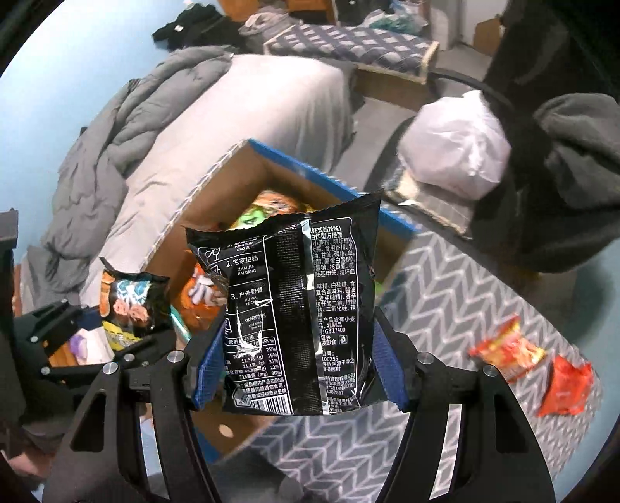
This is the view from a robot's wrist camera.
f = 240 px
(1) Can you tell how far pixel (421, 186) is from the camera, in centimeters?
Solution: 49.0 centimeters.
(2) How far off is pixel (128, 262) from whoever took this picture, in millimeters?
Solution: 774 millimeters.
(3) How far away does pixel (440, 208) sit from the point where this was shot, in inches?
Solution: 18.3 inches.
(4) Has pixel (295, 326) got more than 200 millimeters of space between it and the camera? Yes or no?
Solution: No.
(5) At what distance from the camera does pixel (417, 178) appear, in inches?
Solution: 18.9 inches.
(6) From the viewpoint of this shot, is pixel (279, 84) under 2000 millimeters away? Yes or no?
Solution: Yes.
